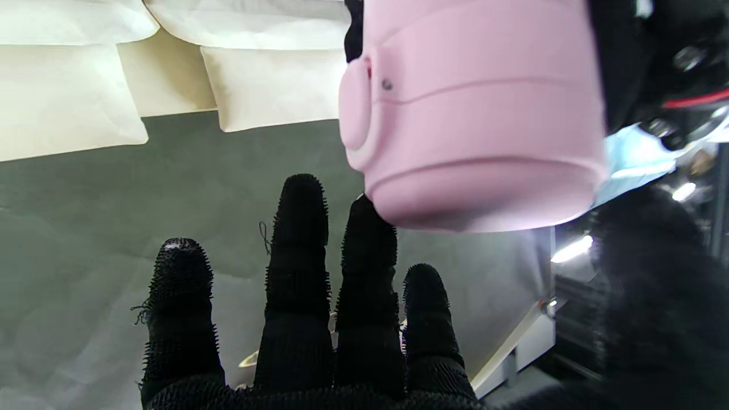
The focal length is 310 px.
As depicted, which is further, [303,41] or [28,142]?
[303,41]

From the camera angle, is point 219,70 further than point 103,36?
Yes

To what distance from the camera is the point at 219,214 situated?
57.9 centimetres

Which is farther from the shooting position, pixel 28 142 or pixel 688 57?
pixel 28 142

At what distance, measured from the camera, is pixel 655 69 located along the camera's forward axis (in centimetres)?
14.8

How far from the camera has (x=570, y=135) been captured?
0.072 meters

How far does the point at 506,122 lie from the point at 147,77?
598mm

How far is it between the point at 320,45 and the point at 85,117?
43.4cm

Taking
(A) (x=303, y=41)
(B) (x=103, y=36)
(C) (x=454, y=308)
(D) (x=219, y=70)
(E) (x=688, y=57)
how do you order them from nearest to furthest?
1. (E) (x=688, y=57)
2. (B) (x=103, y=36)
3. (D) (x=219, y=70)
4. (A) (x=303, y=41)
5. (C) (x=454, y=308)

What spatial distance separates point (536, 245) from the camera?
1.279 m

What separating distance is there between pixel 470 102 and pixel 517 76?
12mm

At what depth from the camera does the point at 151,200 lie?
0.506 m

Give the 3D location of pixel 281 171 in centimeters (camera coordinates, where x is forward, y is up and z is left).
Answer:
(65.8, 8.0, 15.9)

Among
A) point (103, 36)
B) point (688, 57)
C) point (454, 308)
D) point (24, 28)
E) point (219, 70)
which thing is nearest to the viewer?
point (688, 57)

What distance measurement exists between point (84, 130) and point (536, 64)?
1.925 ft

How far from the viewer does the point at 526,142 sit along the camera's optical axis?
7.0 centimetres

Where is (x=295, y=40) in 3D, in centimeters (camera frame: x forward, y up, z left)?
(62.1, 33.8, 12.3)

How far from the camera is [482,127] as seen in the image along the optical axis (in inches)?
2.78

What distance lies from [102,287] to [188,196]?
18.4 cm

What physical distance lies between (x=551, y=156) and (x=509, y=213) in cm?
1.7

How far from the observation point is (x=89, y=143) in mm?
454

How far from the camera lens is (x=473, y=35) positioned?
0.237ft

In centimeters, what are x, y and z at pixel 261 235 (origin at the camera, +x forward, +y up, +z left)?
(63.6, -5.4, 19.4)
